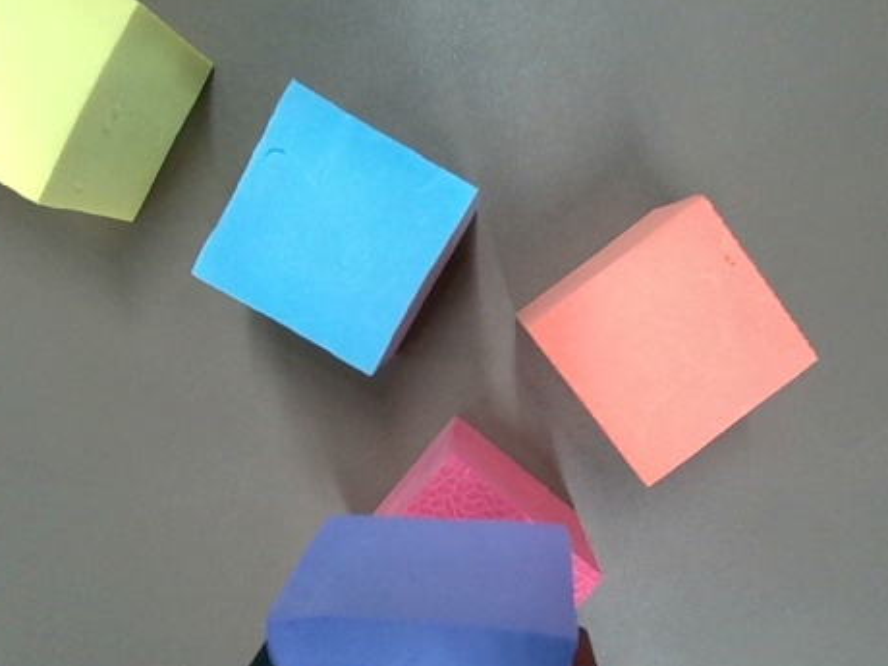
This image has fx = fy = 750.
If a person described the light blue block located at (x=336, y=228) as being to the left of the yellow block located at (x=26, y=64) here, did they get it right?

no

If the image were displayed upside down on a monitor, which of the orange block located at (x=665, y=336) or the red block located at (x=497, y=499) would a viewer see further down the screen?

the orange block

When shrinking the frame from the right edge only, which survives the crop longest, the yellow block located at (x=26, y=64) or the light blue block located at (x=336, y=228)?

the yellow block

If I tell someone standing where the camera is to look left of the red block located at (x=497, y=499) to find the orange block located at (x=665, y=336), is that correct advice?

no

